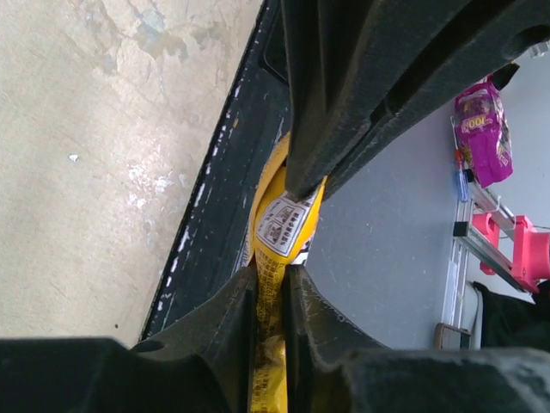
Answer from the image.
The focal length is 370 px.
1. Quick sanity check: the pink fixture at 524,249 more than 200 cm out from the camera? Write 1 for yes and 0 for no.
0
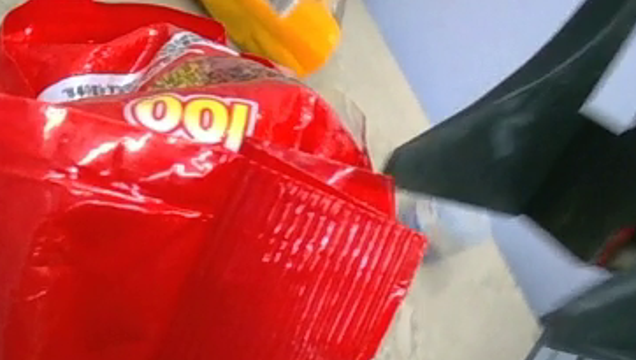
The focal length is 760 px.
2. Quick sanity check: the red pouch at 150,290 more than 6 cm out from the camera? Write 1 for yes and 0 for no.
1
